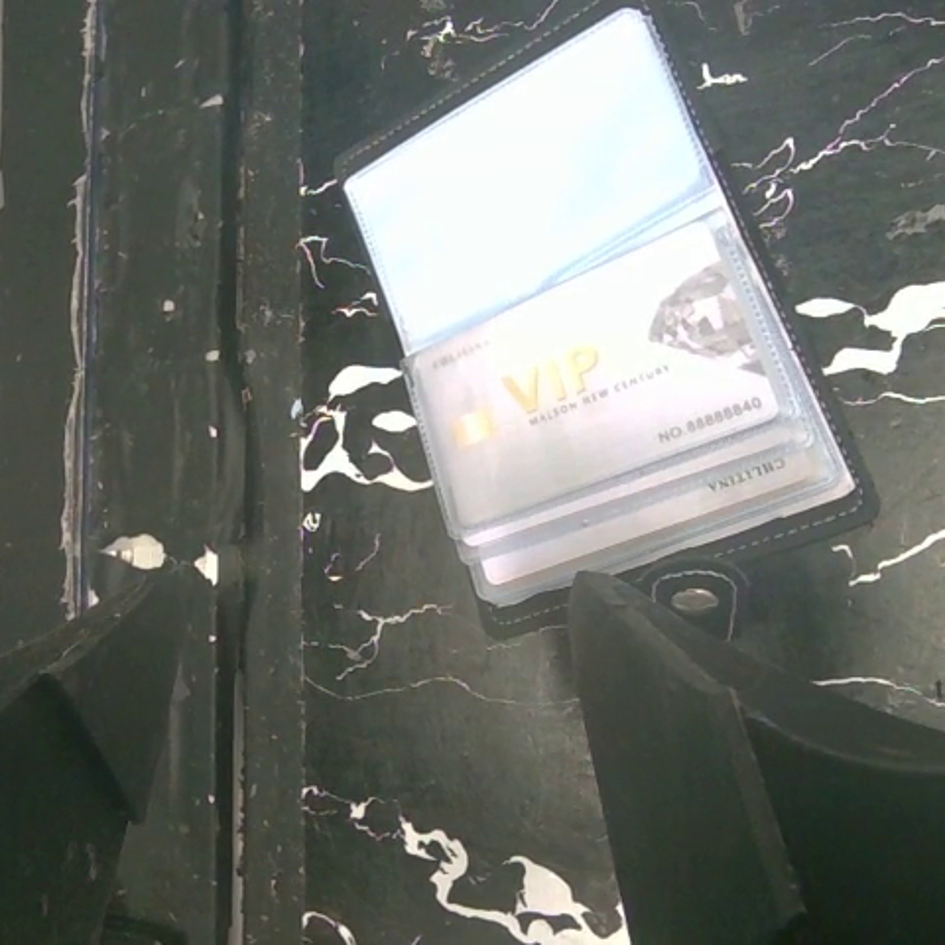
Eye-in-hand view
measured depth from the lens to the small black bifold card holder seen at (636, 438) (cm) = 21.5
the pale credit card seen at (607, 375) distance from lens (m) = 0.220
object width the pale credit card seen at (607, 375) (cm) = 5.3
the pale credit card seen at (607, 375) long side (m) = 0.090
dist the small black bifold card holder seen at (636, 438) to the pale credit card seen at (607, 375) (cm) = 1.8
